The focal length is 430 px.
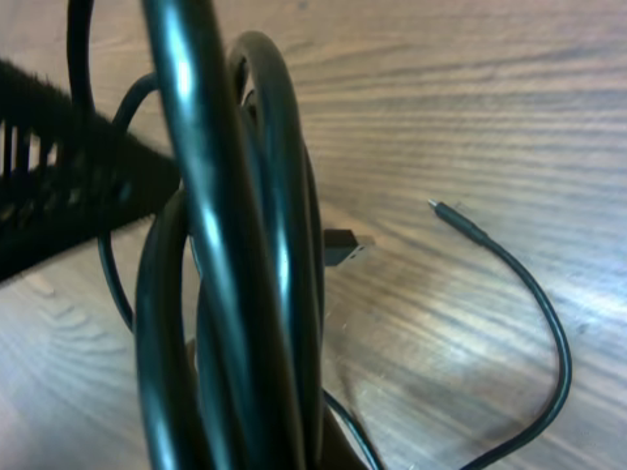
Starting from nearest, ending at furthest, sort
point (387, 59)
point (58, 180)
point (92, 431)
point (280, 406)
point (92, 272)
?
point (280, 406)
point (58, 180)
point (387, 59)
point (92, 431)
point (92, 272)

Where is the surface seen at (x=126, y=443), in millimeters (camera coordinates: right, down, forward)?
(-143, 159, 312)

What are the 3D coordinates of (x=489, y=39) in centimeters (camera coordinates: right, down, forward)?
(10.4, -11.6, 25.8)

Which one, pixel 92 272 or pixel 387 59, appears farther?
pixel 92 272

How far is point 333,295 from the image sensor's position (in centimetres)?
26.2

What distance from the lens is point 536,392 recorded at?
0.202 meters

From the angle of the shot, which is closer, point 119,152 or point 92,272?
point 119,152

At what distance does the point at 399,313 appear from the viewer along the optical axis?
0.241m

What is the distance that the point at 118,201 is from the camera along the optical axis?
0.342 ft

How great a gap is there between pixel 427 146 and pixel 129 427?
29.4 centimetres

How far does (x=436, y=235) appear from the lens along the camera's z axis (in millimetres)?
243

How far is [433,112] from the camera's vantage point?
26.3 centimetres

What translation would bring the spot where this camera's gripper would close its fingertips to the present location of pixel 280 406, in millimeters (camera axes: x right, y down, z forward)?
(3, -11, -36)

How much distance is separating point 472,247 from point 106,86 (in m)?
0.429

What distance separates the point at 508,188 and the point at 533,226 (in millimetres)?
24

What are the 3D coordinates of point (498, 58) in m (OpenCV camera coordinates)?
(0.107, -0.103, 0.253)

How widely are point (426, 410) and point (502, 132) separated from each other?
0.154 m

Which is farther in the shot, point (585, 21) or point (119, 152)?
point (585, 21)

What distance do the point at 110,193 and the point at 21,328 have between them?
42.3 centimetres

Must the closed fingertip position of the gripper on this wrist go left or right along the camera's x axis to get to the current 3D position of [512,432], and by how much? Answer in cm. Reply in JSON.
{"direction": "right", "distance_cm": 9.9}

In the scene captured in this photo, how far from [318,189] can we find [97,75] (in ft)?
1.179

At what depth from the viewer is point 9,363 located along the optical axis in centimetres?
41.4

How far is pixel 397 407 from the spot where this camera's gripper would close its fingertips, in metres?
0.155

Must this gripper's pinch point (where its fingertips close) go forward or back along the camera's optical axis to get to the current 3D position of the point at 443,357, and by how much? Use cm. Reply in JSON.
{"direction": "forward", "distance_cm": 13.0}

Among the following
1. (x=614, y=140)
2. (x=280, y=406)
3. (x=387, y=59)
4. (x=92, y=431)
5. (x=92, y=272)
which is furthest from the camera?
(x=92, y=272)

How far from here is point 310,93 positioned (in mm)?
314

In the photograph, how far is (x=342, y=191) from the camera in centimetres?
27.9
